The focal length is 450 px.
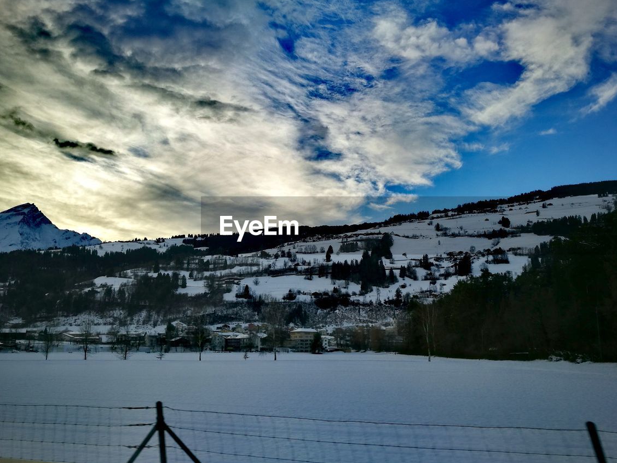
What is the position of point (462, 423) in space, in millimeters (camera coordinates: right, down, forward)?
(4275, 5338, 12521)

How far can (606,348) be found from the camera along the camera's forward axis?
3712 centimetres

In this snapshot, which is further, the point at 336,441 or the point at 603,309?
the point at 603,309

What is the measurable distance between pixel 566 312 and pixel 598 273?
4769mm

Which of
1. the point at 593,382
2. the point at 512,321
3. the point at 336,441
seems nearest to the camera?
the point at 336,441

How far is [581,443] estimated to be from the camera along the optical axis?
10.2m

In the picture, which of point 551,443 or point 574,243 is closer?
point 551,443

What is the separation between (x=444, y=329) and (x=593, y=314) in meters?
36.4

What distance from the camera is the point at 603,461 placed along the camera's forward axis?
12.0 ft

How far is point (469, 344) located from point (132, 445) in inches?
2588

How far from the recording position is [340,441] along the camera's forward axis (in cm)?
1043

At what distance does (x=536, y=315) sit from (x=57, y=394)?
46.7 meters

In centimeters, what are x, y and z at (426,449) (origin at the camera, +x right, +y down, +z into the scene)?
(242, 446, 926)

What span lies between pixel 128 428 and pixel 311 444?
5228 mm

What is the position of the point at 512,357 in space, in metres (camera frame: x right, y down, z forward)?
(26.23, 16.21, 57.94)

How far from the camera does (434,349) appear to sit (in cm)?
7484

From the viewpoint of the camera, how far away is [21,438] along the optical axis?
10016 mm

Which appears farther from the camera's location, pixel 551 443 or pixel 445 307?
pixel 445 307

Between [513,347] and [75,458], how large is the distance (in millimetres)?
59656

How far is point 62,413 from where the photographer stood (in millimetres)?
14706

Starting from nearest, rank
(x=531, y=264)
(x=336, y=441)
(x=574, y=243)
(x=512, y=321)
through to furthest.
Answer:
(x=336, y=441) < (x=574, y=243) < (x=512, y=321) < (x=531, y=264)

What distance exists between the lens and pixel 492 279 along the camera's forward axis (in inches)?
2875

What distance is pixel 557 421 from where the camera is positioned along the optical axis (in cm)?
1283
